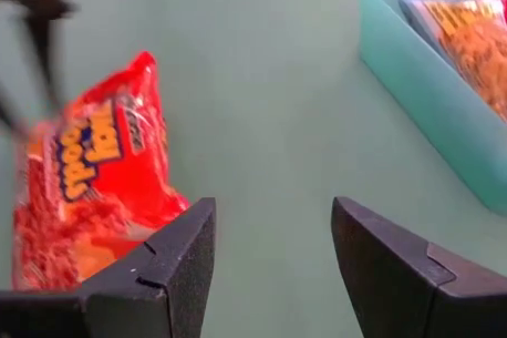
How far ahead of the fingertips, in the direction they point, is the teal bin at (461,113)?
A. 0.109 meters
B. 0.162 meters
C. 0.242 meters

A. 0.109 meters

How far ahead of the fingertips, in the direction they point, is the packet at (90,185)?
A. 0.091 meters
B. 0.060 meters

A. 0.091 meters

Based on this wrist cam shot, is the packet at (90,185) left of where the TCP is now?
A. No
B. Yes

B. Yes

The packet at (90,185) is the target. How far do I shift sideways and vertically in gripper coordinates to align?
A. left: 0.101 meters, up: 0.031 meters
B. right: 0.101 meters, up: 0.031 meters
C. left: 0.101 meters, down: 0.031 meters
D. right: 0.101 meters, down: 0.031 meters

C. left: 0.101 meters, down: 0.031 meters

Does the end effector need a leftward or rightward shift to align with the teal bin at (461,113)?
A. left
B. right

B. right

